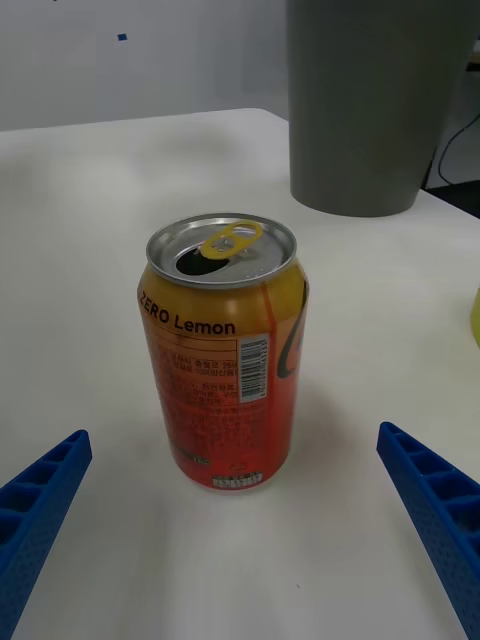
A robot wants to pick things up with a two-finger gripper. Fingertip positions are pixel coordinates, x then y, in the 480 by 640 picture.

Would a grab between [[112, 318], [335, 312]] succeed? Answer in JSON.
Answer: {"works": true}

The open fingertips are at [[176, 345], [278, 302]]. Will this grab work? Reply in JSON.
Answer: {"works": false, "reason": "too_narrow"}

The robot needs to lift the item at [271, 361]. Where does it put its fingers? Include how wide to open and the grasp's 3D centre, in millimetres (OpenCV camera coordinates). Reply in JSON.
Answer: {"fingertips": [[117, 317], [330, 312]], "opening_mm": 84, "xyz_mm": [-4, -3, 154]}

